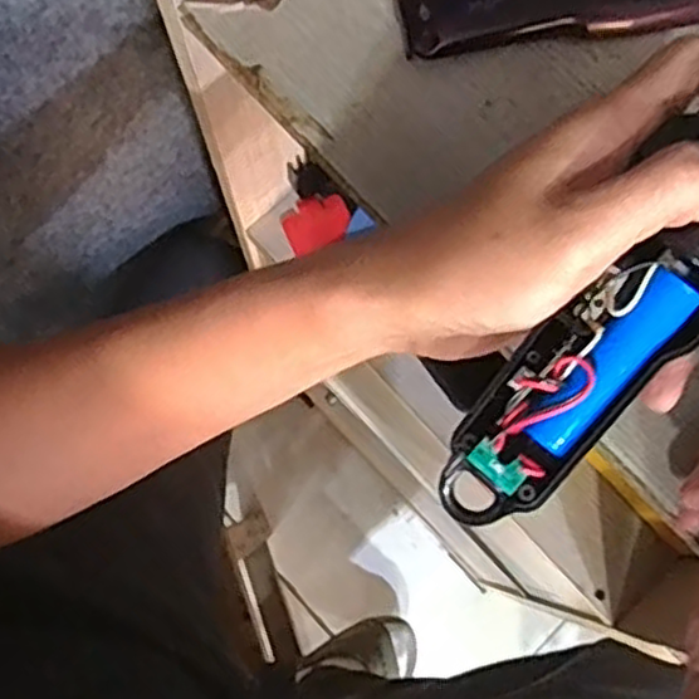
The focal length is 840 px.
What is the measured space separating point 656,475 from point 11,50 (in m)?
0.400

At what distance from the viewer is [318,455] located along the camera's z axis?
3.923ft

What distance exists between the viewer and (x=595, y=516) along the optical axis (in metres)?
0.580

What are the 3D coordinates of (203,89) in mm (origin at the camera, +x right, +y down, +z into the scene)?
(-75, -133, 424)

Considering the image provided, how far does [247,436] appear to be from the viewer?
118.3 centimetres

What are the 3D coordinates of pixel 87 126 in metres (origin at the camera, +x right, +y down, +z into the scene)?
(-0.180, -0.153, 0.568)

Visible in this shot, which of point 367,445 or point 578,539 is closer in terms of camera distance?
point 578,539

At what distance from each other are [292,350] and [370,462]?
0.906 m

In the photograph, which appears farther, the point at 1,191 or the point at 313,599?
the point at 313,599

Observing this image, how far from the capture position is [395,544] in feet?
3.860

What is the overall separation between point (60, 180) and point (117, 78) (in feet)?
0.299

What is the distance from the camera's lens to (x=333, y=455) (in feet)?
3.932

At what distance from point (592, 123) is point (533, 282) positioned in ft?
0.178

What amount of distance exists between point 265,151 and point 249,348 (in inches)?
10.32

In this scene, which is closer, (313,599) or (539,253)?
(539,253)

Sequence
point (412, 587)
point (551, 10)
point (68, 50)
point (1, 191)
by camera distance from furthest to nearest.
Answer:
1. point (412, 587)
2. point (1, 191)
3. point (68, 50)
4. point (551, 10)

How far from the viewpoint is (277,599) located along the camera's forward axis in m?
1.057

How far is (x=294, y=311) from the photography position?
29.2 cm

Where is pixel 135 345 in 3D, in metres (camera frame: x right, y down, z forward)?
(-0.081, -0.002, 0.317)

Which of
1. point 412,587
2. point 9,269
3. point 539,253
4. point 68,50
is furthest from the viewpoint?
point 412,587

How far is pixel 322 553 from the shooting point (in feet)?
3.886

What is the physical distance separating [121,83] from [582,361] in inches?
16.33

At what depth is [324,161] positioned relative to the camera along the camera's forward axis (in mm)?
344
